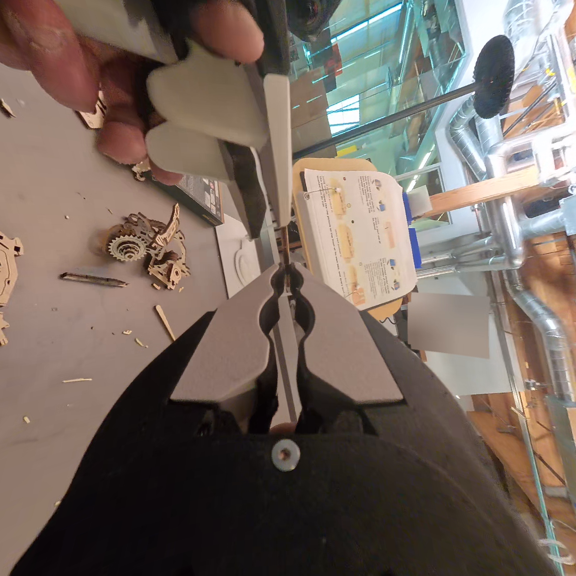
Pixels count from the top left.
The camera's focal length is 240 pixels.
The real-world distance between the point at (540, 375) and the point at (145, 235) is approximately 5.17m.
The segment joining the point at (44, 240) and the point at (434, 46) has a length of 5.77m.
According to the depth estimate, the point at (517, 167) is 2.69m from the camera.
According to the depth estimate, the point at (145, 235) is 0.26m from the camera.
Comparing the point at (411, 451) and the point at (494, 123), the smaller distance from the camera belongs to the point at (411, 451).
